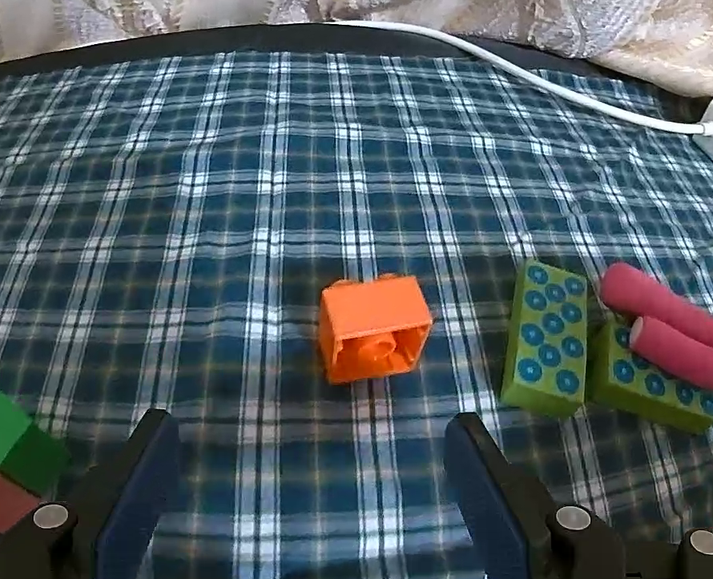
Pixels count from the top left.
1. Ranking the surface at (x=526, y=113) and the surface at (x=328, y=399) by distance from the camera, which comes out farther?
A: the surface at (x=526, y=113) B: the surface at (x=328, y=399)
A
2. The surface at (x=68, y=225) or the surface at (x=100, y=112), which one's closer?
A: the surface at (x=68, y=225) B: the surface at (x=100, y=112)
A
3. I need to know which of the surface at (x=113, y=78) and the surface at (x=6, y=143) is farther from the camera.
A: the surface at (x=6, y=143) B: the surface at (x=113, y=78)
B
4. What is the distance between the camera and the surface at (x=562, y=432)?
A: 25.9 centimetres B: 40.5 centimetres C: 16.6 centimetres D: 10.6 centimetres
C
